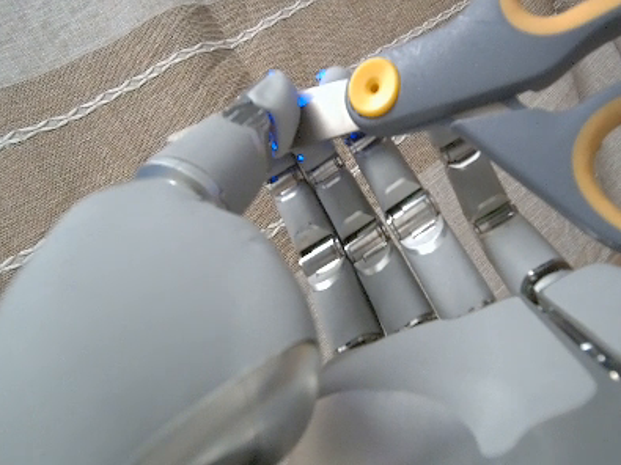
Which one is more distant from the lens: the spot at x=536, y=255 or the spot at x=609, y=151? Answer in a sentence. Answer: For the spot at x=536, y=255 versus the spot at x=609, y=151, the deeper object is the spot at x=609, y=151.
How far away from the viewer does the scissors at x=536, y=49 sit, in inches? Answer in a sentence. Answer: Looking through the camera, the scissors at x=536, y=49 are about 3.1 inches away.
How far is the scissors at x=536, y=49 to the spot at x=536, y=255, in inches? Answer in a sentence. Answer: The vector from the scissors at x=536, y=49 to the spot at x=536, y=255 has a length of 1.9 inches.
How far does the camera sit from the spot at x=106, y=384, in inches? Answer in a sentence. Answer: The spot at x=106, y=384 sits 1.9 inches from the camera.
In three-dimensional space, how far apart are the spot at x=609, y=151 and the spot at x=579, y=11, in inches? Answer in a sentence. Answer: A string stretched from the spot at x=609, y=151 to the spot at x=579, y=11 would measure 23.7 inches.
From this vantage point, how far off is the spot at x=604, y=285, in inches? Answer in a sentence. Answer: The distance from the camera to the spot at x=604, y=285 comes out to 2.3 inches.
